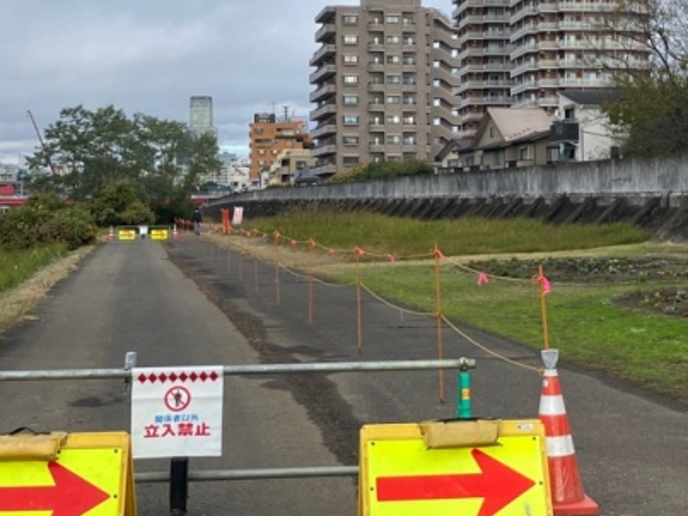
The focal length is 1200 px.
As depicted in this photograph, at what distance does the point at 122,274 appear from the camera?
3585 centimetres

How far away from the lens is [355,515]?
23.0 feet

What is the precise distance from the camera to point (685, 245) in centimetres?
3493

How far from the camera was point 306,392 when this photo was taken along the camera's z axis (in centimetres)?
1158

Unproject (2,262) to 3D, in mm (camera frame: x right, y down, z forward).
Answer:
(-9514, 71, 34390)

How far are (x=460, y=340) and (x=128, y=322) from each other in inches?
269

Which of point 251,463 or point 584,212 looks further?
point 584,212

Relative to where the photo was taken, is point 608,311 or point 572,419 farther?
point 608,311

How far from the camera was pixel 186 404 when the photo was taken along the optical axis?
22.2ft

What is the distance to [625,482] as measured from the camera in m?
7.40

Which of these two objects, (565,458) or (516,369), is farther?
(516,369)

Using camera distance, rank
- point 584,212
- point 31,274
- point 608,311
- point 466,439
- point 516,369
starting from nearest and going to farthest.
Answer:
point 466,439 → point 516,369 → point 608,311 → point 31,274 → point 584,212

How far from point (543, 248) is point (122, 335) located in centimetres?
2020

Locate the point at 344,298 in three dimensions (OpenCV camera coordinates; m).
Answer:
(0.02, 0.76, 23.47)

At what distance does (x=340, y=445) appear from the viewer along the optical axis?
29.3 feet

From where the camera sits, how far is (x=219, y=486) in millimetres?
7929

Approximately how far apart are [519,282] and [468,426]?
18.3 metres

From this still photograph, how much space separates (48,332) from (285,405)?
29.1 ft

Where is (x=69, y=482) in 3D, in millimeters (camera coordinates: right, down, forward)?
(-1413, 1151, 6436)

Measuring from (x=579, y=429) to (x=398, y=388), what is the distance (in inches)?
116

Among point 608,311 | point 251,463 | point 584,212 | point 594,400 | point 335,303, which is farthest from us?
point 584,212

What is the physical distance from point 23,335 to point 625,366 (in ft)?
31.2

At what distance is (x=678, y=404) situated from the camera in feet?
33.0
